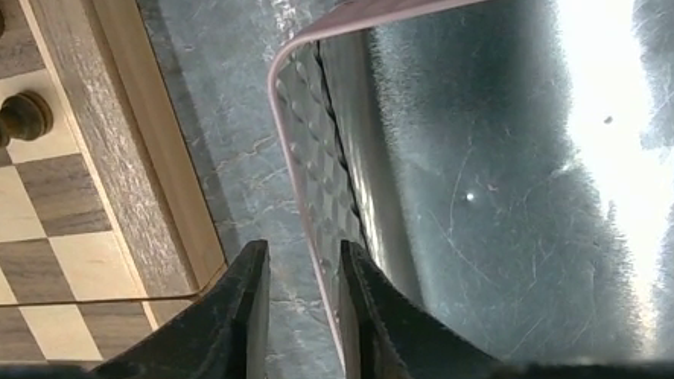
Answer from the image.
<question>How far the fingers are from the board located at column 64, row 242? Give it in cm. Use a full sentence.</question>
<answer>The Euclidean distance from the gripper fingertips to the board located at column 64, row 242 is 11.2 centimetres.</answer>
